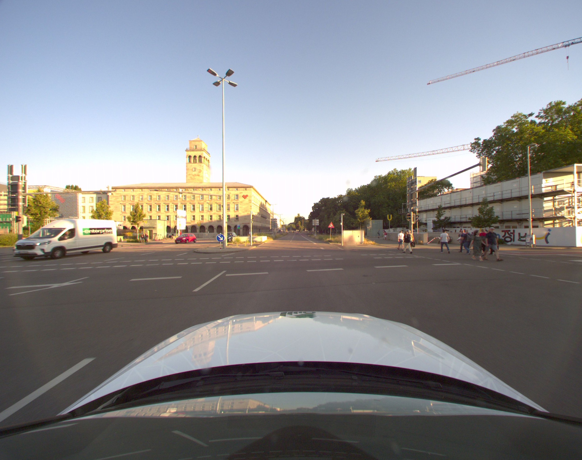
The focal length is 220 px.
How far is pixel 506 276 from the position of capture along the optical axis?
7.27 meters

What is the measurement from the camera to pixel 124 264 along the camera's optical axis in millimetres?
11631

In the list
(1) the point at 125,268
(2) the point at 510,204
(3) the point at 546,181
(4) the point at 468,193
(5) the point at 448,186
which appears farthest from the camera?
(5) the point at 448,186

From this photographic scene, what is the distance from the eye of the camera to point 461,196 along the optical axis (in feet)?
126

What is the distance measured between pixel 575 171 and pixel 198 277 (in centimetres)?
4204

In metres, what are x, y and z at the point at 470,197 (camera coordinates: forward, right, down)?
(36.66, 29.48, -5.10)

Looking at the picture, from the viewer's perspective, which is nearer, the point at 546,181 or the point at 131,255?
the point at 131,255

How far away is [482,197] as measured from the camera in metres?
34.4

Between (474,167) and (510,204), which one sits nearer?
(474,167)

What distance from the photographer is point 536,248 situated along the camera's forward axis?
21.0 m

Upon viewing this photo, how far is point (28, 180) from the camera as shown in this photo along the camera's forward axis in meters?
19.5

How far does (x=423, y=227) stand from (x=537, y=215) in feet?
76.2

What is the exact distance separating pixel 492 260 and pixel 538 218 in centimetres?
2343

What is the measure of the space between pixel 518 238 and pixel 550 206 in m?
4.86

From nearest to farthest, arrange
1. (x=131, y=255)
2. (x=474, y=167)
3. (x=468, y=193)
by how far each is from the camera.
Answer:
(x=474, y=167) → (x=131, y=255) → (x=468, y=193)

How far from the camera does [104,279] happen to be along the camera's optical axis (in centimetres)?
764

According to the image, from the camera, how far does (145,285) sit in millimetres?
6626

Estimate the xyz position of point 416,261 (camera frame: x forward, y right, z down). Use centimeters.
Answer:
(1142, 637, 169)

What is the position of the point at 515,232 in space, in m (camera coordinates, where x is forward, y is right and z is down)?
(27.59, 27.89, 0.50)

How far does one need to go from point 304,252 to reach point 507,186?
107 ft

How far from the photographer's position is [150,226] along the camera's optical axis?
4390 cm

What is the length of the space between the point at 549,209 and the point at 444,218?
54.6ft

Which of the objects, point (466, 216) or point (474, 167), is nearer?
point (474, 167)
